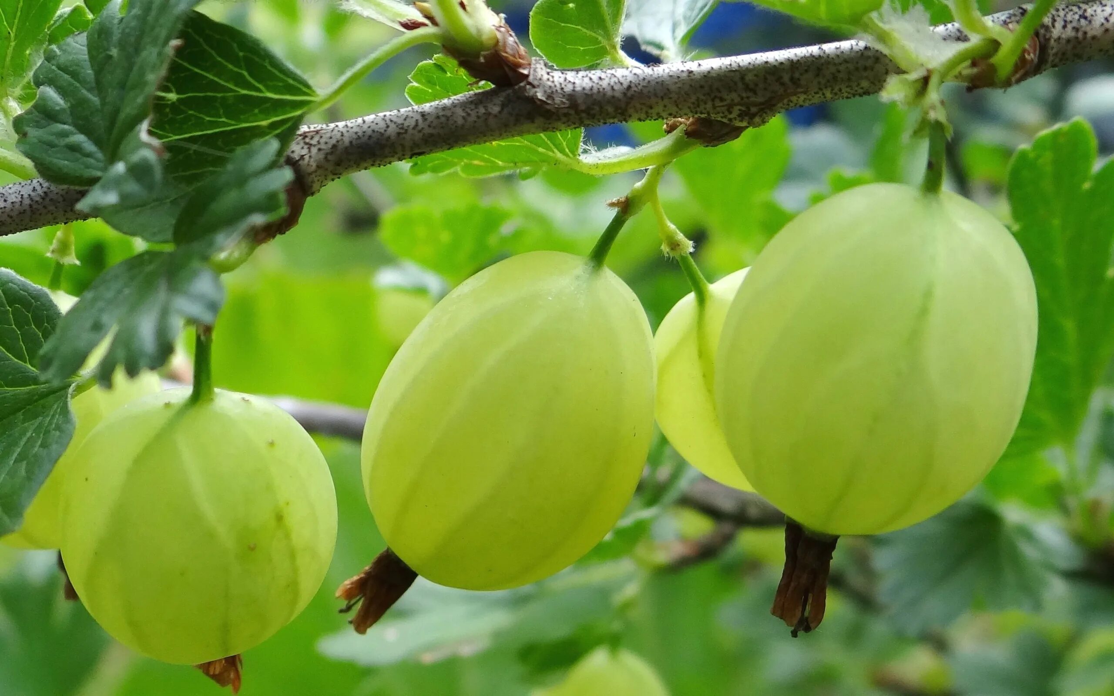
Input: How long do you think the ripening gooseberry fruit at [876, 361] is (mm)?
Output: 26 millimetres
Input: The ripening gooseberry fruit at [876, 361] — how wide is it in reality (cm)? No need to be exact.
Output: 2 centimetres
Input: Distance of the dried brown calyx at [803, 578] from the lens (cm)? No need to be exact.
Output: 9 centimetres
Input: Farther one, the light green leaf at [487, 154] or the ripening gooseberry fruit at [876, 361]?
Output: the light green leaf
